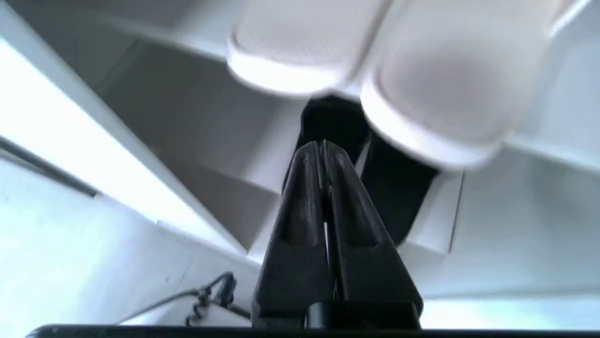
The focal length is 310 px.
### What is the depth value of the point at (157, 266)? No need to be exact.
76 cm

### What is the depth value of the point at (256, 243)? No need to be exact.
61 cm

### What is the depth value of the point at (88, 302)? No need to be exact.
74 cm

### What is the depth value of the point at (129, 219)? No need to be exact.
82 cm

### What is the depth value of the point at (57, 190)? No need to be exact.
84 cm

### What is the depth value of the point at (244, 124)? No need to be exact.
44 cm

